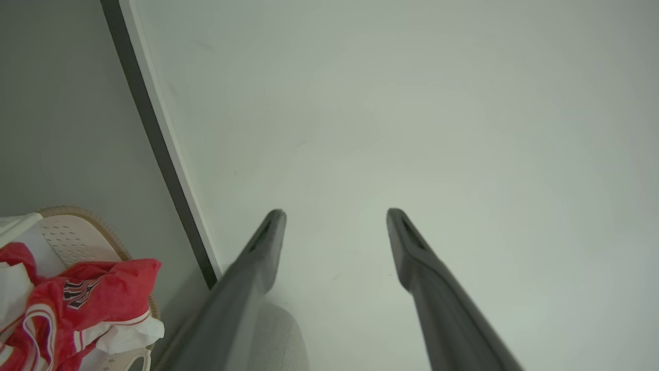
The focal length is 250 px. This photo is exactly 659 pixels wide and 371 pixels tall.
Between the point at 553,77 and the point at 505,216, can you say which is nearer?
the point at 553,77

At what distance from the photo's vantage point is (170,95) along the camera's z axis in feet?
1.79

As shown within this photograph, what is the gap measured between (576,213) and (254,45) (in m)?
0.83

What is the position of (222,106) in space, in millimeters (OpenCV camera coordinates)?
(-239, -199, 550)

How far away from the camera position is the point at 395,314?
837mm

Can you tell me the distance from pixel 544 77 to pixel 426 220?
1.261 ft

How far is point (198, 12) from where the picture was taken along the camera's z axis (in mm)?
464

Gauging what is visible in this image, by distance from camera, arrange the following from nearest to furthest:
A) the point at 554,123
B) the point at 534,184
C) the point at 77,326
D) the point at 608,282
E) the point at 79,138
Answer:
the point at 77,326 < the point at 79,138 < the point at 554,123 < the point at 534,184 < the point at 608,282

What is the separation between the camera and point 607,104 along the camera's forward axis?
1.562ft

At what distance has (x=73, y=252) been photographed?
36.5cm

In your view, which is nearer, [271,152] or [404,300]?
[271,152]

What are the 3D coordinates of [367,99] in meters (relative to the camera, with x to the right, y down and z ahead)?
(0.077, -0.202, 0.519)

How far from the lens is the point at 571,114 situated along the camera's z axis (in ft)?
1.62

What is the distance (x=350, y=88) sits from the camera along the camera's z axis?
1.677 feet

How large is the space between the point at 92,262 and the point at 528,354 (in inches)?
50.74

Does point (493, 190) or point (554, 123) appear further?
point (493, 190)

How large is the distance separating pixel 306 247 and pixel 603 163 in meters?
0.74

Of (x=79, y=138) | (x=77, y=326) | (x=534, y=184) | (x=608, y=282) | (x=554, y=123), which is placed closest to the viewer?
(x=77, y=326)

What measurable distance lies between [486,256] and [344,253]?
395mm

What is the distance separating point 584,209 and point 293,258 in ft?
2.51

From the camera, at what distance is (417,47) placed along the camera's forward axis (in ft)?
1.53

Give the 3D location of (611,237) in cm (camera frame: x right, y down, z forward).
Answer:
(72.7, 10.5, 61.2)

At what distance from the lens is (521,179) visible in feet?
1.88
